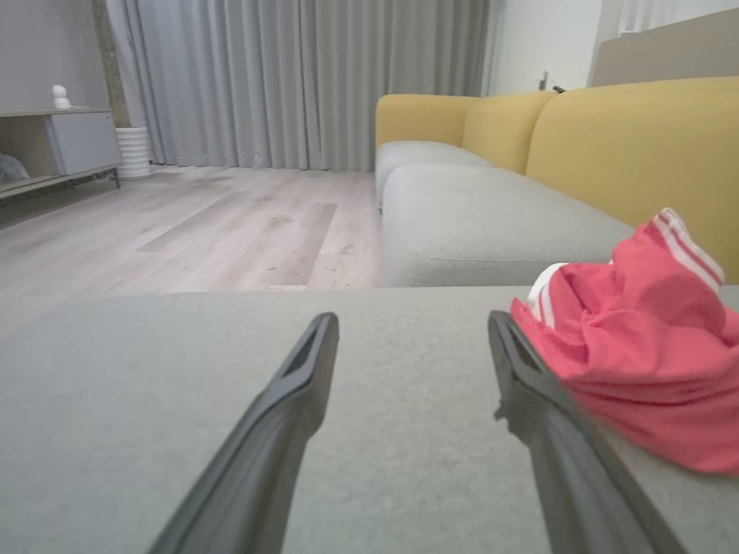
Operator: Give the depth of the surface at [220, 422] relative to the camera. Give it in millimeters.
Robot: About 233 millimeters.
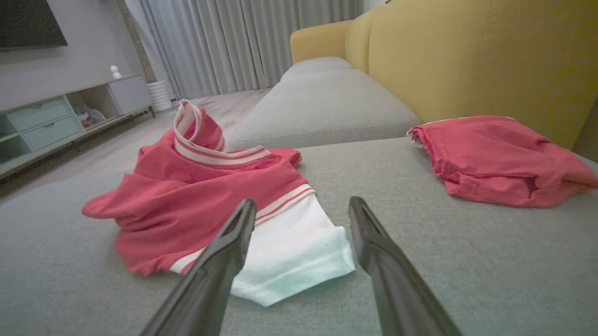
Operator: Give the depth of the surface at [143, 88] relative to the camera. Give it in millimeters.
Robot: About 2565 millimeters.
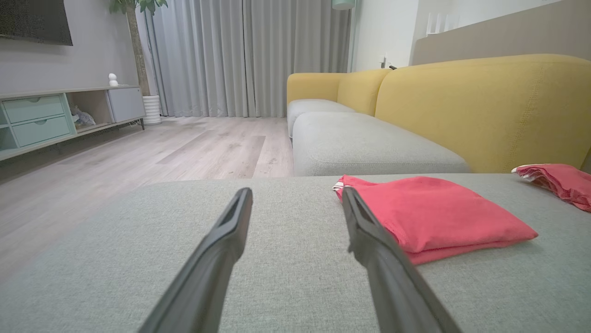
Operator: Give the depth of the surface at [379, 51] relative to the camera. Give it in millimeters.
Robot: About 2269 millimeters.
